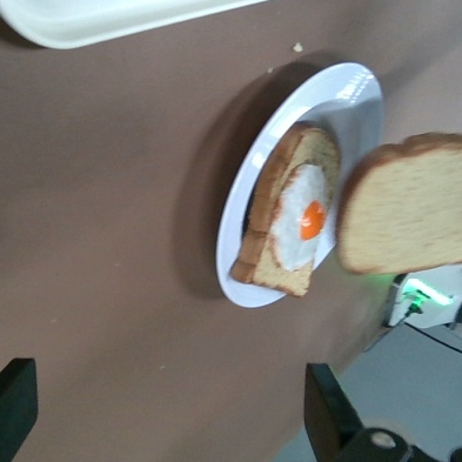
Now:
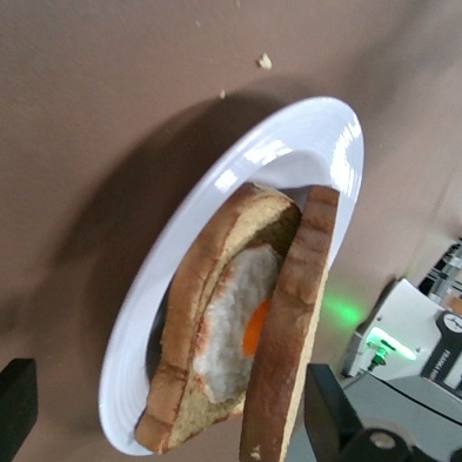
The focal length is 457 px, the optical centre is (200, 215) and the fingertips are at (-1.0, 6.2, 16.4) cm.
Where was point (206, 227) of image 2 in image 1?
[280, 143]
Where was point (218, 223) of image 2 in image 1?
[288, 141]
